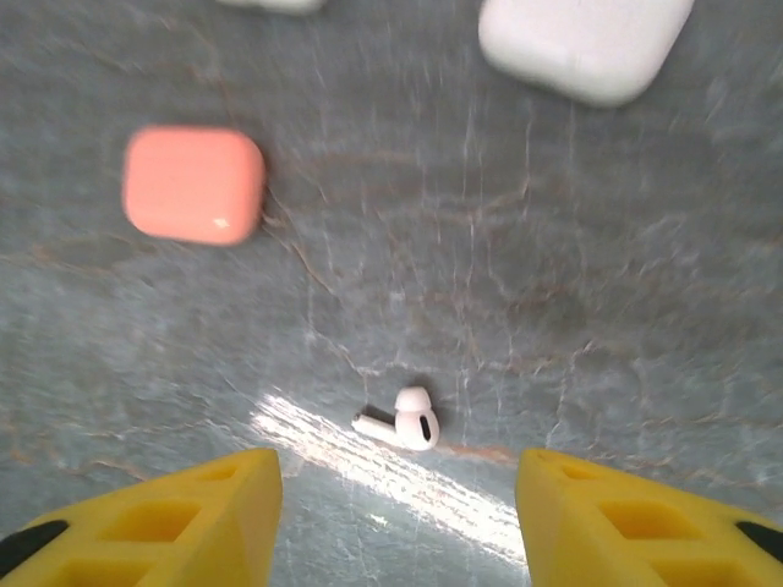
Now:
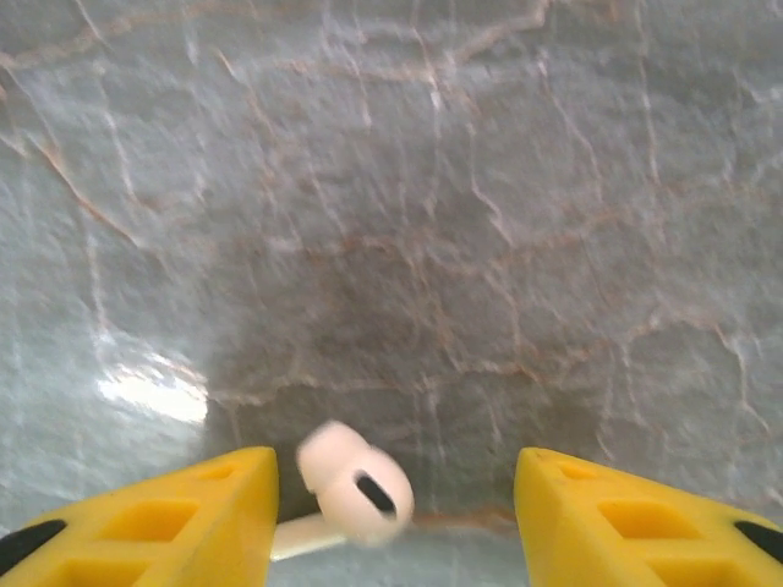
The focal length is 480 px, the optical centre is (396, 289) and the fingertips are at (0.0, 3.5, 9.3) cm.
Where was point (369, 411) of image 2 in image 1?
[432, 383]
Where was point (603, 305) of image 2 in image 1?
[559, 336]
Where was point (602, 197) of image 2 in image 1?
[556, 280]
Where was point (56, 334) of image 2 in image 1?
[289, 332]
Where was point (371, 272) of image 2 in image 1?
[437, 311]
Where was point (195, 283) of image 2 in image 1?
[354, 311]
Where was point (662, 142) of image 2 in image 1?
[587, 253]
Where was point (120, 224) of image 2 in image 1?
[324, 282]
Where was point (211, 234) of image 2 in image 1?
[363, 289]
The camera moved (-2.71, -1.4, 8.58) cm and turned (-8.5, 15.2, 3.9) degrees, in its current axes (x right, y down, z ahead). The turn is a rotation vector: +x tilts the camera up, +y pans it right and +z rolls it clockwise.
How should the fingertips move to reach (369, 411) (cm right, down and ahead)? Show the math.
Match in image 1: (432, 383)
Lens distortion: small
With the camera's turn undone = (432, 383) rotated by (8.5, -15.2, -3.9) degrees = (308, 313)
Disparity in y = 313 − 411 = -98 px
Pixels from centre = 313 − 289 = 24 px
Depth = (focal length × move down − pixels from centre × move ahead) ÷ disparity = (480 × (-1.4) − 24 × 8.58) ÷ (-98) = (-672 − 205.92) ÷ (-98) = -877.92 ÷ (-98) = 9.0 cm
Right of the camera = (x − centre x) × depth ÷ focal length = (369 − 396) × 9.0 ÷ 480 = -0.5 cm
Down from the camera = (y − centre y) × depth ÷ focal length = (411 − 289) × 9.0 ÷ 480 = 2.3 cm
From the fingertips = (right, down, depth) − fingertips = (-0.5, 2.3, 9.0) − (0.0, 3.5, 9.3) = (-0.5, -1.2, -0.3) cm
Is that point where the fingertips would close? maybe
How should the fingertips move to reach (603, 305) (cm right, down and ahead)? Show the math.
Match in image 1: (559, 336)
Lens distortion: small
With the camera's turn undone = (559, 336) rotated by (8.5, -15.2, -3.9) degrees = (426, 257)
Disparity in x = 426 − 603 = -177 px
Pixels from centre = 426 − 396 = 30 px
Depth = (focal length × move right − pixels from centre × move ahead) ÷ disparity = (480 × (-2.71) − 30 × 8.58) ÷ (-177) = (-1300.8 − 257.4) ÷ (-177) = -1558.2 ÷ (-177) = 8.8 cm
Right of the camera = (x − centre x) × depth ÷ focal length = (603 − 396) × 8.8 ÷ 480 = 3.8 cm
Down from the camera = (y − centre y) × depth ÷ focal length = (305 − 289) × 8.8 ÷ 480 = 0.3 cm
From the fingertips = (right, down, depth) − fingertips = (3.8, 0.3, 8.8) − (0.0, 3.5, 9.3) = (3.8, -3.2, -0.5) cm
Is that point where the fingertips would close? no
